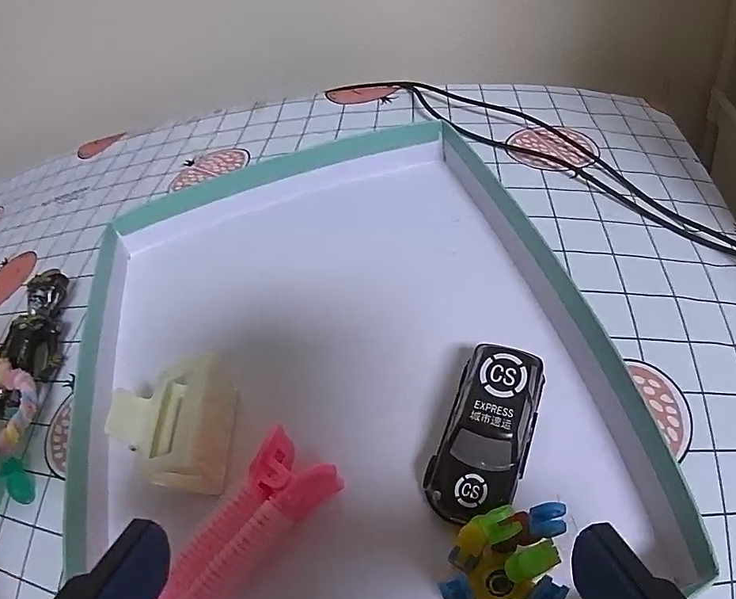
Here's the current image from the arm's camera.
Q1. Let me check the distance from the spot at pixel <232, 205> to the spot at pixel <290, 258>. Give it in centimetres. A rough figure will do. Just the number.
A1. 7

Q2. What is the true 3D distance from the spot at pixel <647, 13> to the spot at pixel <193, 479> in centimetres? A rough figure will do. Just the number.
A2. 52

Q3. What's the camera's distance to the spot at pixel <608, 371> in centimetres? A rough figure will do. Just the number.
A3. 18

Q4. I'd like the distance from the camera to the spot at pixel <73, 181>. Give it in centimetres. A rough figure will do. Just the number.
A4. 43

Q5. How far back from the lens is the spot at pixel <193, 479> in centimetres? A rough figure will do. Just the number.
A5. 17

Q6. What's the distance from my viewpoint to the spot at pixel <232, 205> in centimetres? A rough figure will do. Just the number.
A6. 31

